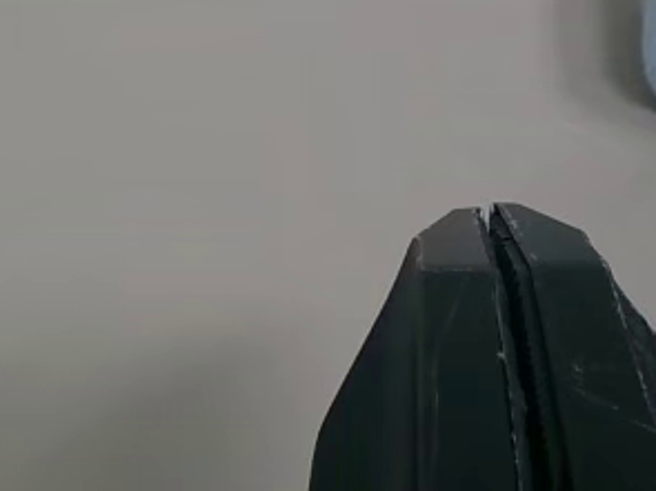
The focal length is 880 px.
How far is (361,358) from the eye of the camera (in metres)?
0.07

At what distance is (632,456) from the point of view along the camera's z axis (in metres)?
0.06

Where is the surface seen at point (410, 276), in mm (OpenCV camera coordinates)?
(7, 3, 79)

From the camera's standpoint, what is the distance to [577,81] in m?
0.30

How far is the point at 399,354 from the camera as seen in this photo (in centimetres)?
7.1

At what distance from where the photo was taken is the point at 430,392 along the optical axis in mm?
66

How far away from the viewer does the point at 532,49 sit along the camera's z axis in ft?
1.02

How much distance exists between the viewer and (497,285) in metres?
0.08

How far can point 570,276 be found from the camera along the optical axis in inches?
2.94

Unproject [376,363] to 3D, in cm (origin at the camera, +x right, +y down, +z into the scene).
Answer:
(0.4, 0.9, 7.2)

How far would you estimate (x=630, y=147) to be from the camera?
273mm
